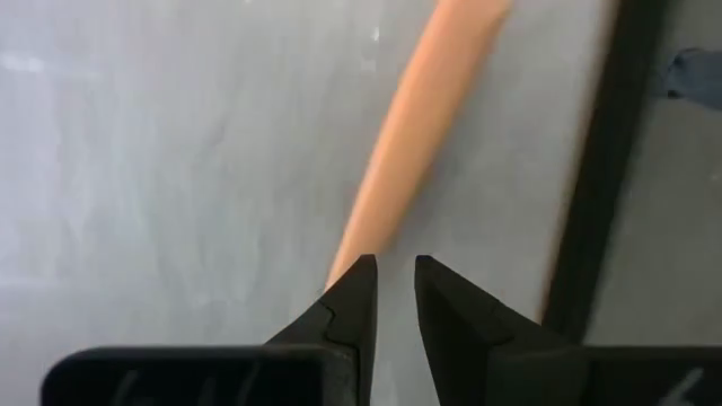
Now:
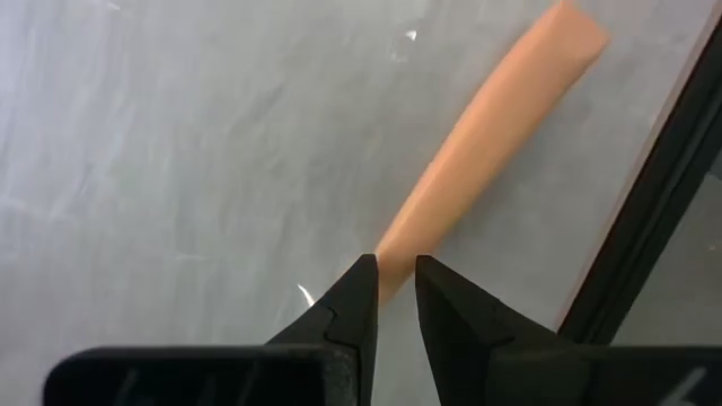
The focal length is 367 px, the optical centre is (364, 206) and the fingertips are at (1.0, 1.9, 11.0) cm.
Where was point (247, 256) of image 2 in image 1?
[231, 277]
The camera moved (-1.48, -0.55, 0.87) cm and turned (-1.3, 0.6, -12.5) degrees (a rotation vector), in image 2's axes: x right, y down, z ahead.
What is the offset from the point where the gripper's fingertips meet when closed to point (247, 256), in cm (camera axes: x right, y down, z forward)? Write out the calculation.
Same point in image 1: (231, 277)
Lens distortion: small
Corrected for the turn = (231, 277) rotated by (1.3, -0.6, 12.5) degrees = (216, 238)
Disparity in x = 216 − 247 = -31 px
Pixels from centre = 216 − 364 = -148 px
Depth = (focal length × move right − pixels from centre × move ahead) ÷ disparity = (367 × (-1.48) − (-148) × 0.87) ÷ (-31) = (-543.16 − (-128.76)) ÷ (-31) = -414.4 ÷ (-31) = 13.4 cm
Right of the camera = (x − centre x) × depth ÷ focal length = (247 − 364) × 13.4 ÷ 367 = -4.3 cm
Down from the camera = (y − centre y) × depth ÷ focal length = (256 − 206) × 13.4 ÷ 367 = 1.8 cm
From the fingertips = (right, down, depth) − fingertips = (-4.3, 1.8, 13.4) − (1.0, 1.9, 11.0) = (-5.3, -0.1, 2.4) cm
Would closing now pinch that exact spot? no
